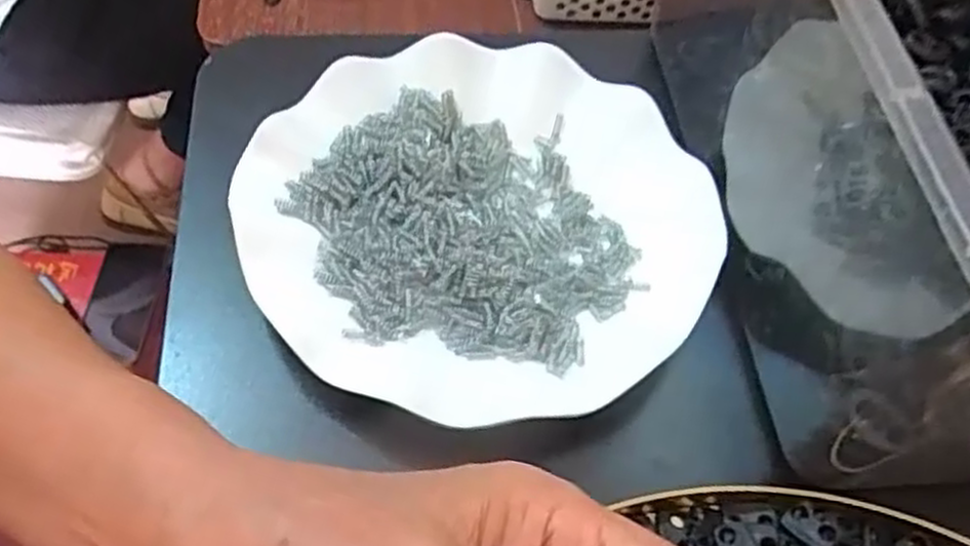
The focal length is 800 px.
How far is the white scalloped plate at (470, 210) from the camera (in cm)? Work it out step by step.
Opposite edges: (231, 229), (727, 229)
Real size ≈ 20.1 cm
Size in pixels = 727 - 231 = 496 px
Distance = focal length * real size / size in pixels = 800 * 20.1 / 496 = 32.4 cm
